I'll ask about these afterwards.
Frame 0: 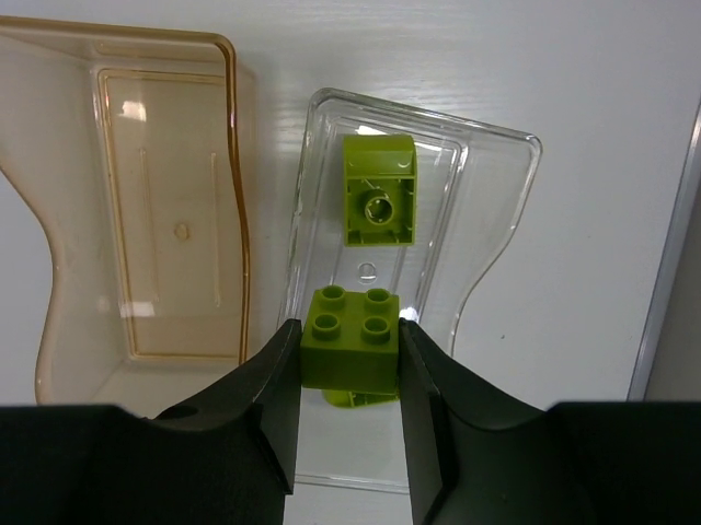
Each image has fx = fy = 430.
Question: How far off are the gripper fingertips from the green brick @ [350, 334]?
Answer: 0.7 cm

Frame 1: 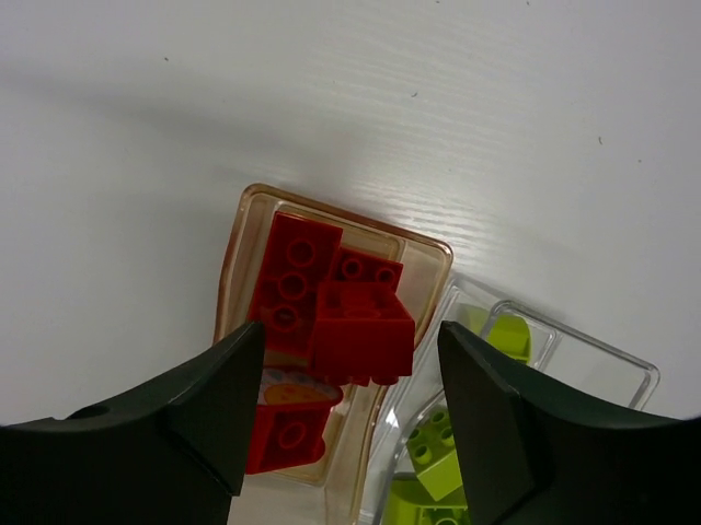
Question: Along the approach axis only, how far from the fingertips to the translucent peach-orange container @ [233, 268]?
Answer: 6.2 cm

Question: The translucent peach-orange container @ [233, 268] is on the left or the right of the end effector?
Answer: left

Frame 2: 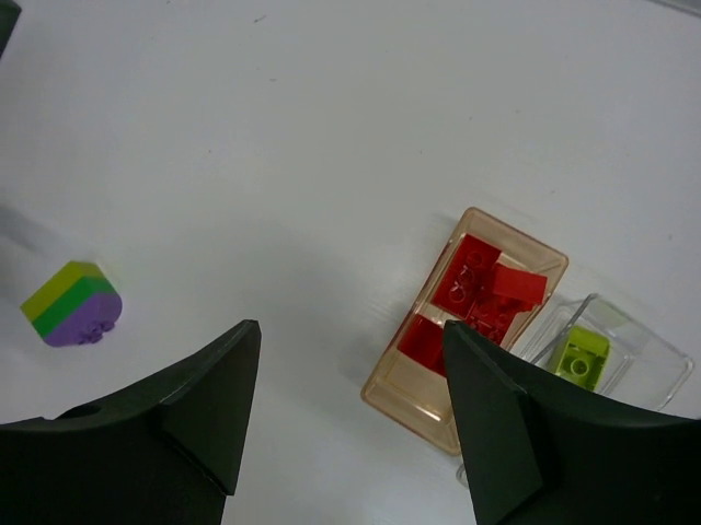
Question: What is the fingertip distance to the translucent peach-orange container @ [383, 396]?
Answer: 23.3 cm

